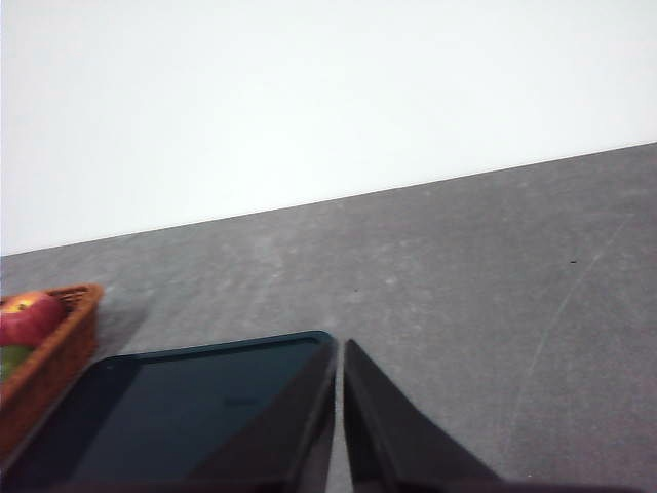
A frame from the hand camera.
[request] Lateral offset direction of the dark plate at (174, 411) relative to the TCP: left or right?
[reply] left
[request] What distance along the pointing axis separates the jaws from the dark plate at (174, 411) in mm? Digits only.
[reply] 222
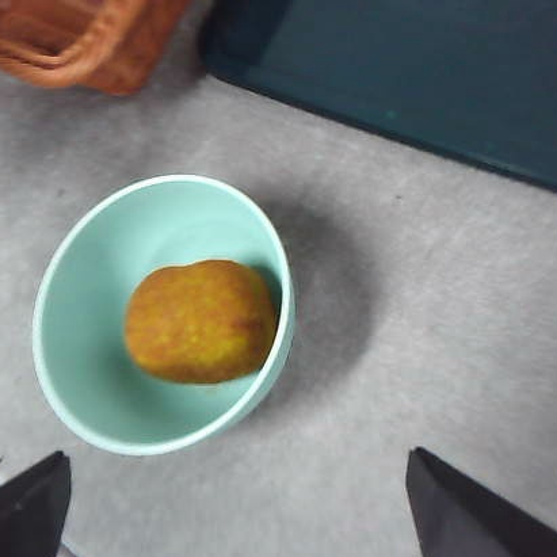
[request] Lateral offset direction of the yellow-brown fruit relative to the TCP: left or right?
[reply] left
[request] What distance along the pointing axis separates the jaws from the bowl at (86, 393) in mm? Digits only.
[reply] 146
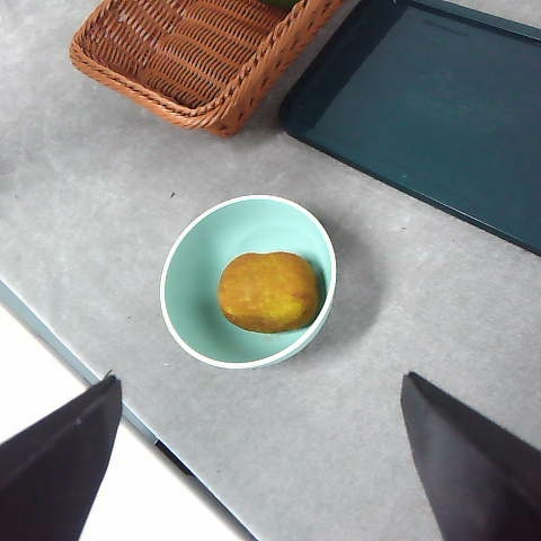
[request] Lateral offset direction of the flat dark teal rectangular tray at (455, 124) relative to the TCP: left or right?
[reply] right
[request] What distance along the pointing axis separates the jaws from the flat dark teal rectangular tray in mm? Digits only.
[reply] 291
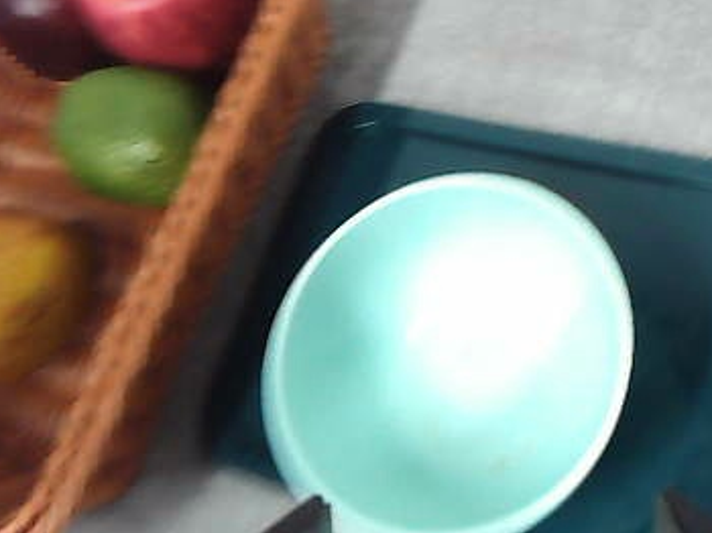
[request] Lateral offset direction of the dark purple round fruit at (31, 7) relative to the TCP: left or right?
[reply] left
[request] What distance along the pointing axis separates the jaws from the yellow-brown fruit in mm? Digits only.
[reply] 230
